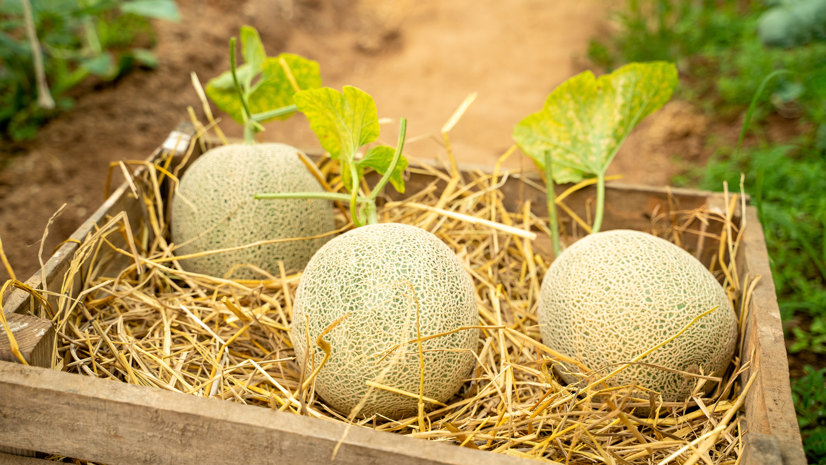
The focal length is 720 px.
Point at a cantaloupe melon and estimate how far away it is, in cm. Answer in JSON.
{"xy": [636, 309], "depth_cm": 52.2}
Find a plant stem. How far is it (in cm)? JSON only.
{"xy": [312, 196], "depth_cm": 57.1}
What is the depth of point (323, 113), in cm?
57.2
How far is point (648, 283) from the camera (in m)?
0.529
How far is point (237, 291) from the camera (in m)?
0.623
